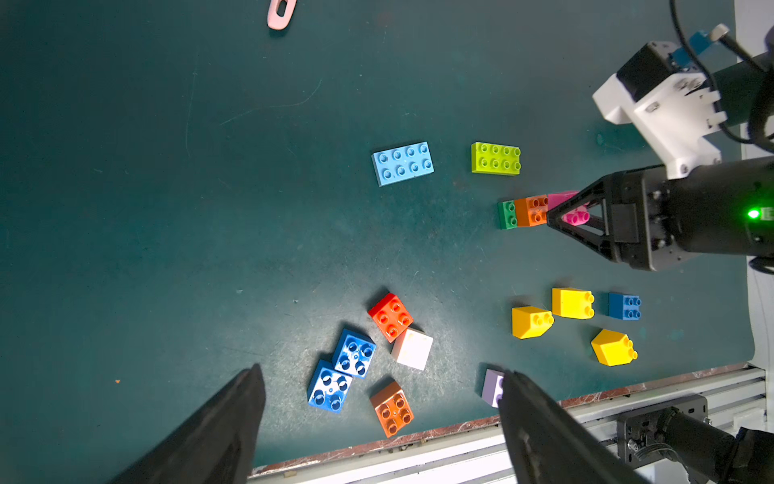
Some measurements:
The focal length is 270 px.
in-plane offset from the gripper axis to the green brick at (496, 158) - 13 cm right, 2 cm up
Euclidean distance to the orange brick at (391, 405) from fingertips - 20 cm
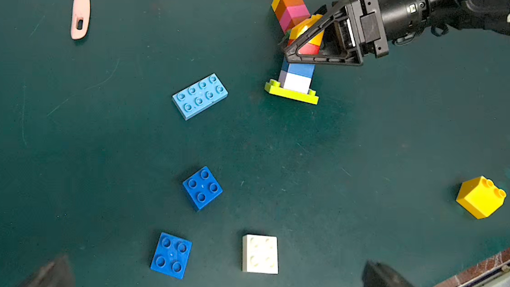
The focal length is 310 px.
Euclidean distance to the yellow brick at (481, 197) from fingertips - 42 cm
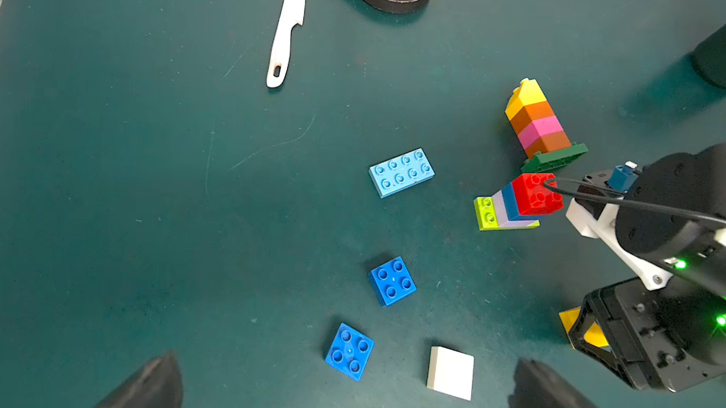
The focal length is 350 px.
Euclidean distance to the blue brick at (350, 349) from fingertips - 21 cm
